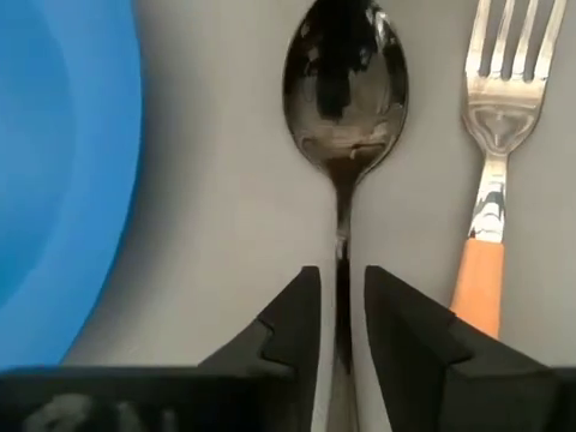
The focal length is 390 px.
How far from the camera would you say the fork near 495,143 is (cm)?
Roughly 11.2 centimeters from the viewpoint.
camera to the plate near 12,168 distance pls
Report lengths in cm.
Looks like 14.6 centimeters.
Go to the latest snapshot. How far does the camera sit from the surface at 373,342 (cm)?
About 9.2 centimeters.
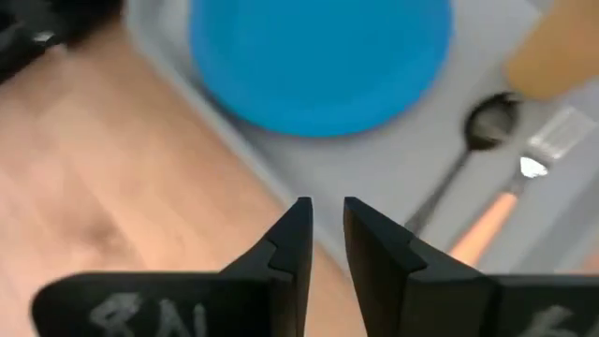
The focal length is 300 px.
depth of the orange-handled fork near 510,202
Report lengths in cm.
24.6 centimeters from the camera.
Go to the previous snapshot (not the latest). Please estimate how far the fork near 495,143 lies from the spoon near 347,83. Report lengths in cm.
It comes to 4.7 centimeters.
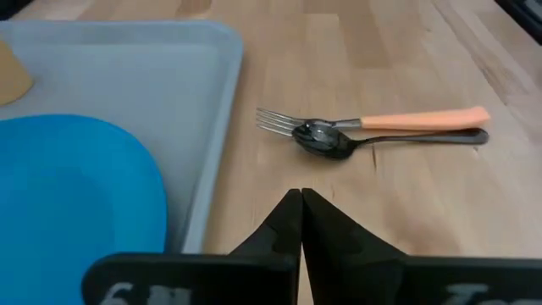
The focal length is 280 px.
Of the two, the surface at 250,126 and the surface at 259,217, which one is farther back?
I think the surface at 250,126.
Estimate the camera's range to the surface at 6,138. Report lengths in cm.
I'd estimate 22.9 centimeters.
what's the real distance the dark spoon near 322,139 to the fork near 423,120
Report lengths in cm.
roughly 10.5 centimeters
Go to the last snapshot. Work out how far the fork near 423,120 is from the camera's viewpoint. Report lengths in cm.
25.8 centimeters or so.
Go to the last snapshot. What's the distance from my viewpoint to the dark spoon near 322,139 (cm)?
I'd say 23.4 centimeters.
